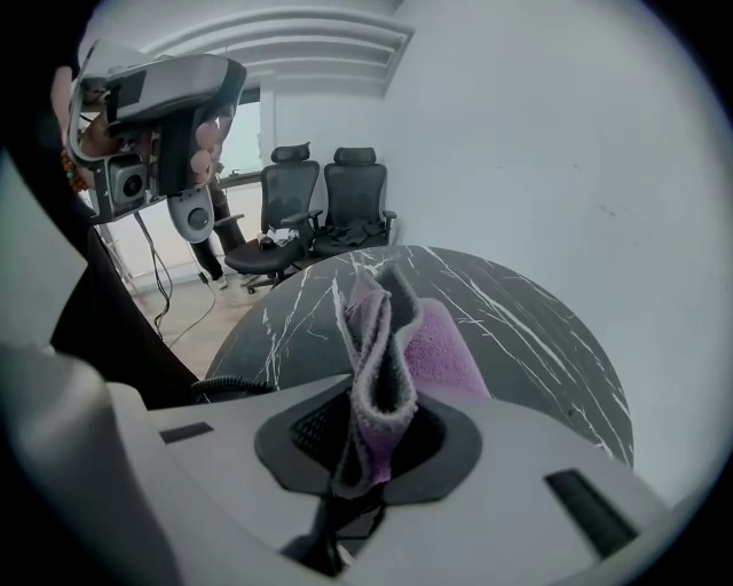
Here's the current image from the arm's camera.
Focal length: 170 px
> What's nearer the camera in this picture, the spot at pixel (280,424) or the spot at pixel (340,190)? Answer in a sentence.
Between the spot at pixel (280,424) and the spot at pixel (340,190), the lens is nearest to the spot at pixel (280,424).
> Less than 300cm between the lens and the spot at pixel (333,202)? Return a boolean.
True
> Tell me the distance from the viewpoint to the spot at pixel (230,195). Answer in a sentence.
From where the picture was taken, the spot at pixel (230,195) is about 136cm away.
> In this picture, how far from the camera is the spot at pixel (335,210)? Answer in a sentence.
The camera's distance to the spot at pixel (335,210) comes out to 134cm.
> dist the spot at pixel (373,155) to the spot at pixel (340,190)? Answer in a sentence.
The distance from the spot at pixel (373,155) to the spot at pixel (340,190) is 42cm.
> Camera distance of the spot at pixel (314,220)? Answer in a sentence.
The spot at pixel (314,220) has a depth from the camera of 120cm.
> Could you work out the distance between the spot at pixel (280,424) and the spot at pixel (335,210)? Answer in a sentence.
The vector from the spot at pixel (280,424) to the spot at pixel (335,210) has a length of 151cm.
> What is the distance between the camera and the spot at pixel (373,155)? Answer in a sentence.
Measured from the camera, the spot at pixel (373,155) is 123cm away.
